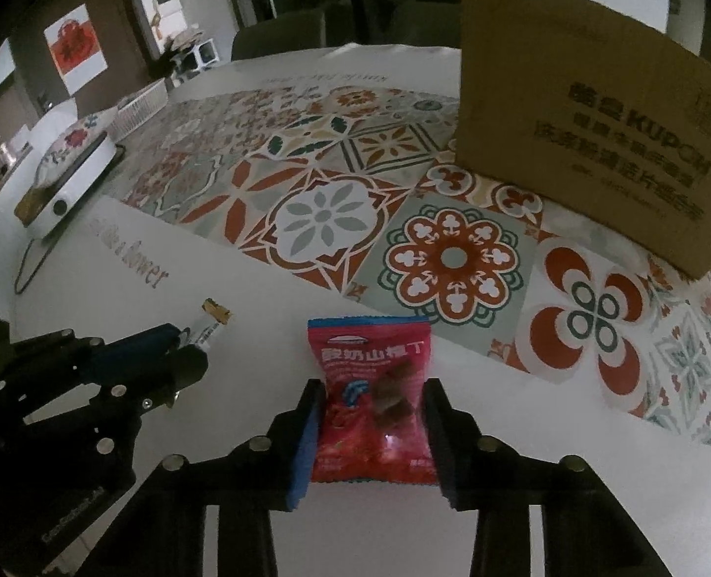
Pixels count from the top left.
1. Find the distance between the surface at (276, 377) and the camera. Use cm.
approximately 14.2 cm
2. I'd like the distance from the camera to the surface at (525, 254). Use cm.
approximately 15.8 cm
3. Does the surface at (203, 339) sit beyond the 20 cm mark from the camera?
nope
